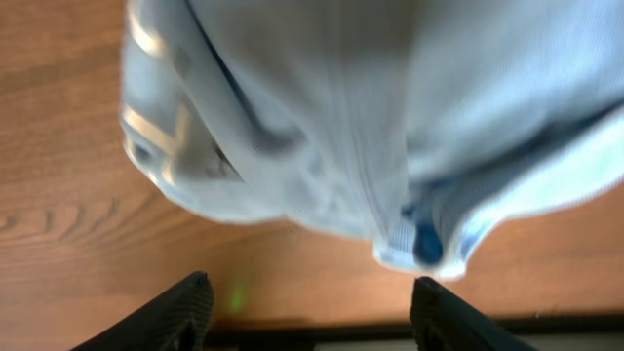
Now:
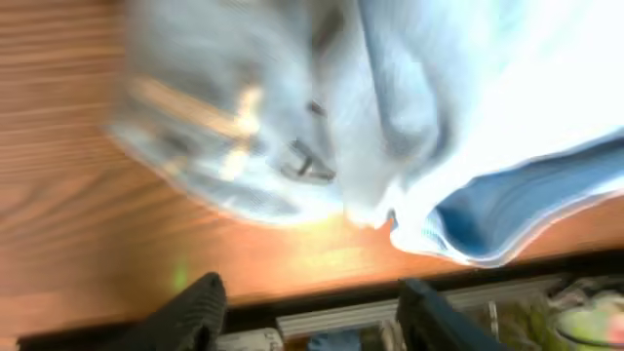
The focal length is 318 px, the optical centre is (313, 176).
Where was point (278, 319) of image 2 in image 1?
[318, 345]
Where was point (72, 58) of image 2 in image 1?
hidden
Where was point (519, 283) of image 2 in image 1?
[606, 338]
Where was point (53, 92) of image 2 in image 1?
[117, 130]
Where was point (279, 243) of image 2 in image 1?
[303, 263]
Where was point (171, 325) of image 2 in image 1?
on the gripper
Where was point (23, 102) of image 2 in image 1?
[102, 139]
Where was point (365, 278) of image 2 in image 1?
[403, 311]
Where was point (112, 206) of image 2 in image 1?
[163, 220]
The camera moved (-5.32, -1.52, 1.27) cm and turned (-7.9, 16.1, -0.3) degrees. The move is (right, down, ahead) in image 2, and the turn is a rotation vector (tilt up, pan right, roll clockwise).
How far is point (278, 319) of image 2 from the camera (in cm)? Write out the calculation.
Same point in image 1: (318, 345)
Lens distortion: small
Without the rotation = (318, 345) rotated by (7.9, -16.1, 0.3) degrees = (228, 297)
Shift in x = 228 − 278 = -50 px
Pixels from centre = 228 − 313 = -85 px
Depth = (focal length × move right − pixels from centre × move ahead) / shift = (318 × (-5.32) − (-85) × 1.27) / (-50) = (-1691.76 − (-107.95)) / (-50) = -1583.81 / (-50) = 31.7 cm
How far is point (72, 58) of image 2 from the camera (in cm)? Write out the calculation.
Same point in image 1: hidden, so can't triangulate
Depth by eye ≈ 11.4 cm
